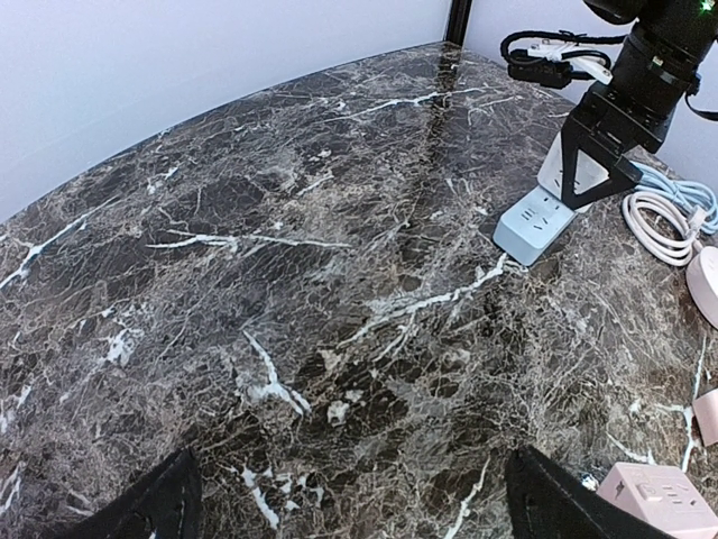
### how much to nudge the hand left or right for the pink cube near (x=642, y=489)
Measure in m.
right: 0.146

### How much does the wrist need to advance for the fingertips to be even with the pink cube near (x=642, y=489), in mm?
16

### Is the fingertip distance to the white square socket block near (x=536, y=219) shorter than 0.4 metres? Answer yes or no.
yes

